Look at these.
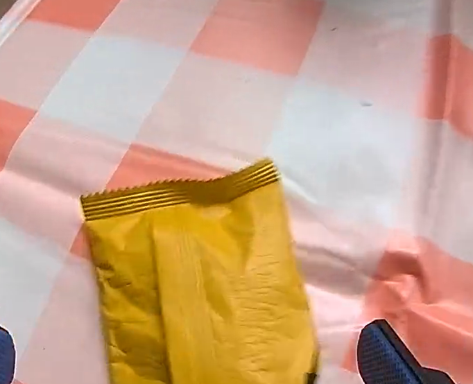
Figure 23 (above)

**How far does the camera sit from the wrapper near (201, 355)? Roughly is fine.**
13 centimetres.

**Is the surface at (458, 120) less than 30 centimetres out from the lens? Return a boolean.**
True

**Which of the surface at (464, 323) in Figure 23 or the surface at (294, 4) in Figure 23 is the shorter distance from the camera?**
The surface at (464, 323) in Figure 23.

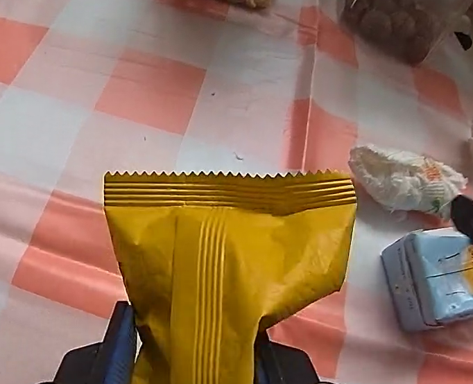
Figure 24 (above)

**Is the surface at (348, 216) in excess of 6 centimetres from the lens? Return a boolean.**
True

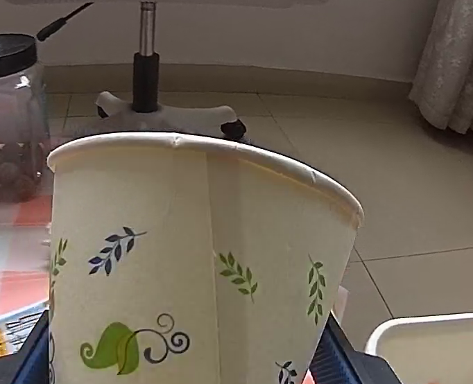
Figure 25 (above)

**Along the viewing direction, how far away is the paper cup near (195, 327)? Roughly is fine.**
8 centimetres.

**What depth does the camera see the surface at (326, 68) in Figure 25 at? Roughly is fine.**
139 centimetres.

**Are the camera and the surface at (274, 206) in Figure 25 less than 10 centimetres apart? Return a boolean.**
True

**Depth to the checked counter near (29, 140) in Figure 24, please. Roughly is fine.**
21 centimetres.

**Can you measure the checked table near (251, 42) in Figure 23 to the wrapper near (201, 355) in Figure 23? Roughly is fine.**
15 centimetres.

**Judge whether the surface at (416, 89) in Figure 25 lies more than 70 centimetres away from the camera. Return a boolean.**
True

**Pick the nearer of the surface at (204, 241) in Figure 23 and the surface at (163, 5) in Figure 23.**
The surface at (204, 241) in Figure 23.

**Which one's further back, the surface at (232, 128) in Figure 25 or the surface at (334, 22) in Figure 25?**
The surface at (334, 22) in Figure 25.

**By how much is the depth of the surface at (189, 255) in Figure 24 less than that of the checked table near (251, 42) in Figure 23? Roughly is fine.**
10 centimetres.

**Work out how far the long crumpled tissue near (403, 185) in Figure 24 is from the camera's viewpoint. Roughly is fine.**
24 centimetres.

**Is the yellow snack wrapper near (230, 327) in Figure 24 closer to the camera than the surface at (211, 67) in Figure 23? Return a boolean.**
True

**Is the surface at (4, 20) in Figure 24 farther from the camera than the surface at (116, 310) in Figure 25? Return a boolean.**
True

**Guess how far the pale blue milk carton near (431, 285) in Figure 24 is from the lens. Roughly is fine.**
20 centimetres.

